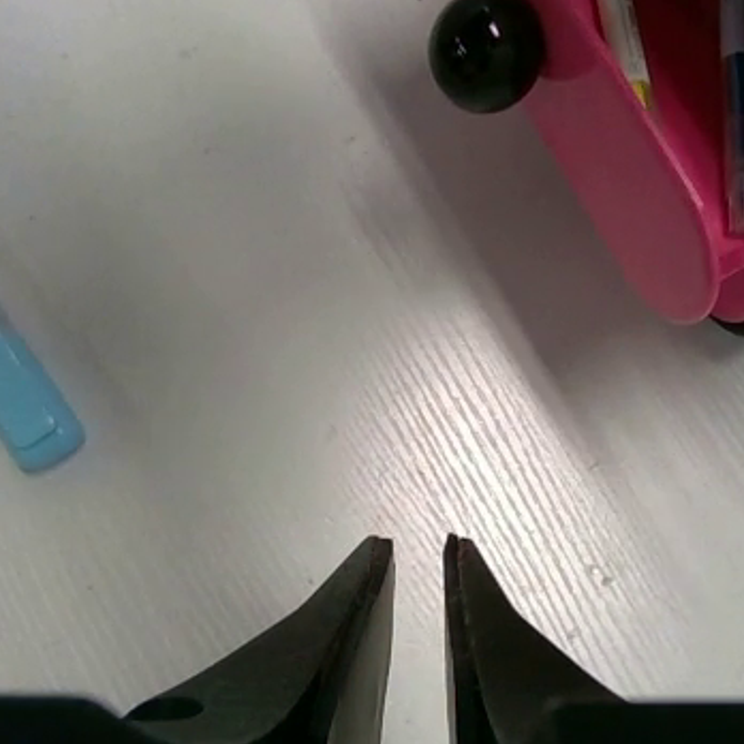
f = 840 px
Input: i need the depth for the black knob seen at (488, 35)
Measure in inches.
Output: approximately 8.3 inches
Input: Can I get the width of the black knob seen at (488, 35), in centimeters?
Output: approximately 3.0 centimeters
